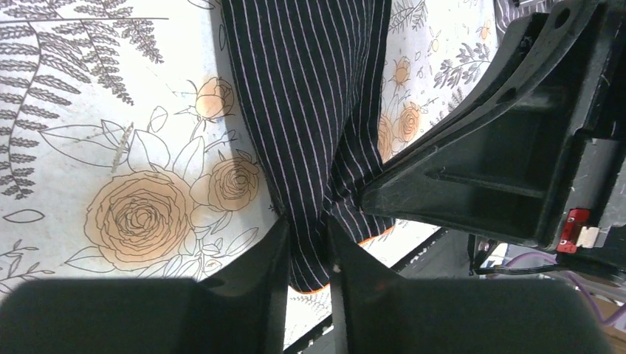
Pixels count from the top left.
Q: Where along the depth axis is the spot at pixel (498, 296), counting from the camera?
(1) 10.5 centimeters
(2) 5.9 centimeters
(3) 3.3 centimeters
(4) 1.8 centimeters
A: 3
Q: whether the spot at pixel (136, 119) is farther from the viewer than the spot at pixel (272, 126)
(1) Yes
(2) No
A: 2
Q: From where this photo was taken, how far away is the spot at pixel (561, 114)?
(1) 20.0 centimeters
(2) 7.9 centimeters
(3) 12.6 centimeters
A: 3
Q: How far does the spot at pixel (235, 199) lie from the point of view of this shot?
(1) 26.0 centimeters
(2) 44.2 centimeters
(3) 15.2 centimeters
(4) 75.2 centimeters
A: 3
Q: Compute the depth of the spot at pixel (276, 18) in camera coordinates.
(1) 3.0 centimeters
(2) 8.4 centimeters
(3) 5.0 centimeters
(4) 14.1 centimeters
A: 4
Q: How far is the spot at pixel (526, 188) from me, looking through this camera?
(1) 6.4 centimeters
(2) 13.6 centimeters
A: 2
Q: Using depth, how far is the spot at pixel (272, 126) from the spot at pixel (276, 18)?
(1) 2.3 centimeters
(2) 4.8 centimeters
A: 2
